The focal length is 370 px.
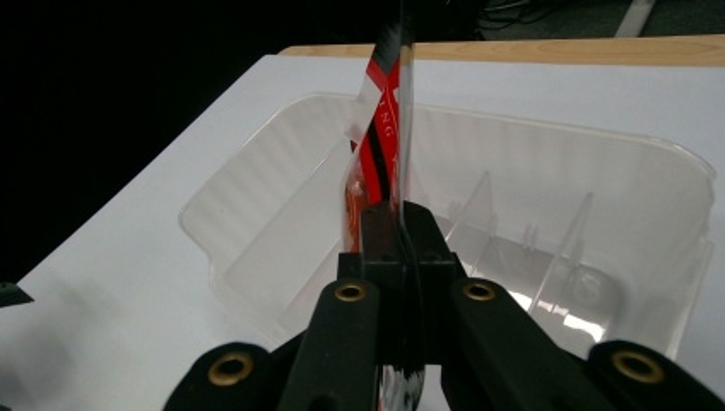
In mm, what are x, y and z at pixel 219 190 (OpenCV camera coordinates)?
(-93, -9, 242)

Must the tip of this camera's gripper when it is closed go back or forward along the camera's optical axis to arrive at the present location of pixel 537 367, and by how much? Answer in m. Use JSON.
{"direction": "back", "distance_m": 0.060}

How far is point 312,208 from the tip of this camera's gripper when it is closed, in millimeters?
158

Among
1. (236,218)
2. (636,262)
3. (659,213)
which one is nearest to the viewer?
(659,213)

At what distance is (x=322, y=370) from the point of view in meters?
0.05

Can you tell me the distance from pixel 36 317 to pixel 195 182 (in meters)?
0.20

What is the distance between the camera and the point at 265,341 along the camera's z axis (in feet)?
0.84

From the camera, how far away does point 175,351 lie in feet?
0.92

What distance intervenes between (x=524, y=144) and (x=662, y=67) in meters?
0.20

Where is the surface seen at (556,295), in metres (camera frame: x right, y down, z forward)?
(0.101, 0.047, 0.191)

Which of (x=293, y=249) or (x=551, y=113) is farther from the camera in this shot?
(x=551, y=113)

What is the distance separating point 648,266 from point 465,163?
10.7 cm

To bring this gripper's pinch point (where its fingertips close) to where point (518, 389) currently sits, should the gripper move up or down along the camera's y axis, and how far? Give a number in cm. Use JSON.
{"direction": "down", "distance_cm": 1.8}

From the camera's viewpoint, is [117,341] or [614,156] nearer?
[614,156]

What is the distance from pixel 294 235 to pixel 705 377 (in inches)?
9.02

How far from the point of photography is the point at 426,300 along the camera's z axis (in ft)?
0.25

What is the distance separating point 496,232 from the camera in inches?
9.54

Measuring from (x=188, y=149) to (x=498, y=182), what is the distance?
0.40 meters

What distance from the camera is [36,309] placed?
14.61 inches

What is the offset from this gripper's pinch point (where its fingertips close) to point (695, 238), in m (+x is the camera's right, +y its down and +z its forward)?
(0.103, 0.005, 0.011)

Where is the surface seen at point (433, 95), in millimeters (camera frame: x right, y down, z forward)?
(70, -108, 366)

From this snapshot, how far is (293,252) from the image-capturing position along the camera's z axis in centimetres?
26.3

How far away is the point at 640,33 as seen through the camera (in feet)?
4.21

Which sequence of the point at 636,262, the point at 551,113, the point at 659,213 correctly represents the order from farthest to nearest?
the point at 551,113 > the point at 636,262 > the point at 659,213

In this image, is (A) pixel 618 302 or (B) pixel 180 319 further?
(B) pixel 180 319

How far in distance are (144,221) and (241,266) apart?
23.6cm

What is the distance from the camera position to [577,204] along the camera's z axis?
188 mm
